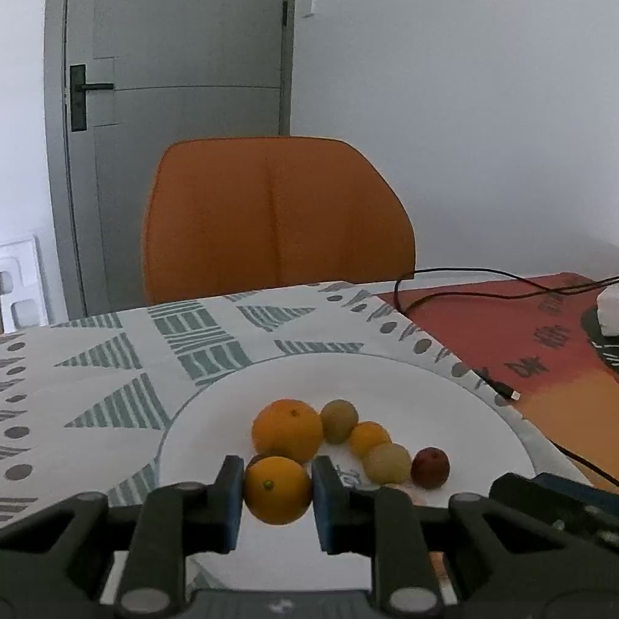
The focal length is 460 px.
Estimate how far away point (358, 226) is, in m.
0.786
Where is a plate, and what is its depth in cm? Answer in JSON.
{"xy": [423, 409], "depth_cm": 29.9}
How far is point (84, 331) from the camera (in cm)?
42.5
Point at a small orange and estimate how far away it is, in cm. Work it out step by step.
Position in the image: (368, 435)
Edges: (350, 448), (383, 427)
Size in the image = sqrt((383 - 350)^2 + (448 - 427)^2) = 39 px
Actual size ≈ 2.4 cm
Depth = focal length * actual size / size in the image = 460 * 2.4 / 39 = 28.3 cm
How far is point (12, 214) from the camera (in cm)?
134.3
